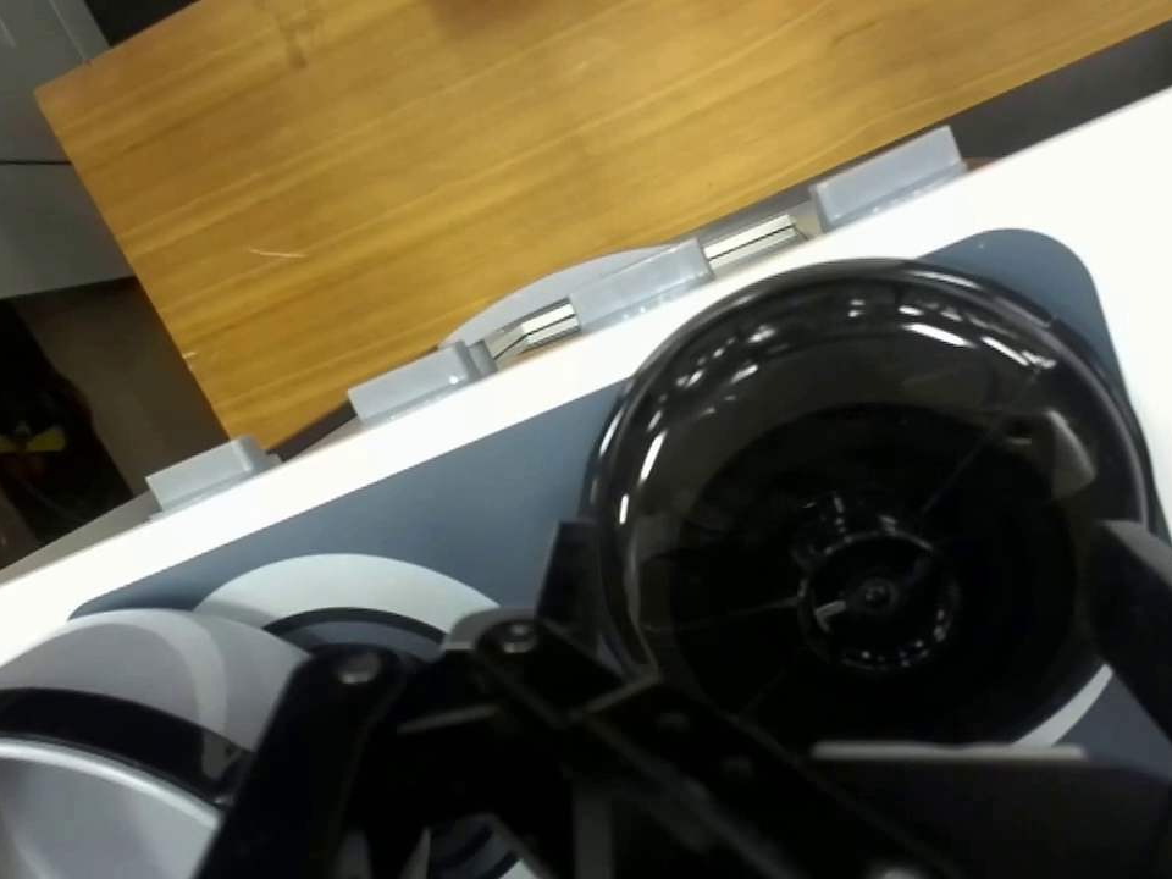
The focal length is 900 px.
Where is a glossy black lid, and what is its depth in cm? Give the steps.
Location: (867, 459)
Edges: (586, 498), (1149, 503)
Apparent size = sqrt((1149 - 586)**2 + (503 - 498)**2) = 563 px
Real size ~ 11.5 cm
Depth = focal length * real size / apparent size = 900 * 11.5 / 563 = 18.4 cm
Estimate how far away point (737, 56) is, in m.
0.624
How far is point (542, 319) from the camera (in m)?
0.288
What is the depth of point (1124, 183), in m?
0.169
